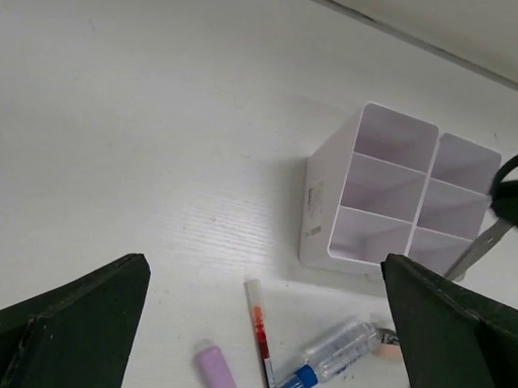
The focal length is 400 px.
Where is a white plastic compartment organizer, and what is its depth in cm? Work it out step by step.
Location: (396, 187)
Edges: (307, 175), (480, 223)
Span in pixels = √((480 - 307)² + (223 - 175)²) = 180 px
Actual span ≈ 21.2 cm
Depth = focal length × actual span / span in pixels = 400 × 21.2 / 180 = 47.1 cm
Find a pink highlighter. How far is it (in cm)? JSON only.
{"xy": [209, 360], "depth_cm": 38.1}
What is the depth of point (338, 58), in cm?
56.9
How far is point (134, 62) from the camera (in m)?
0.441
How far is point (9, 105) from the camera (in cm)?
37.9
